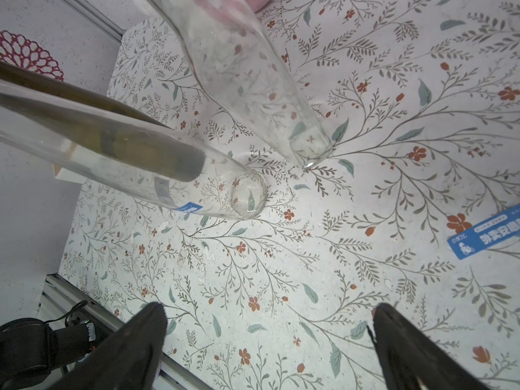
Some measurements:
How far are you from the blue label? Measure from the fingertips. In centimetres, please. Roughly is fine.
24cm
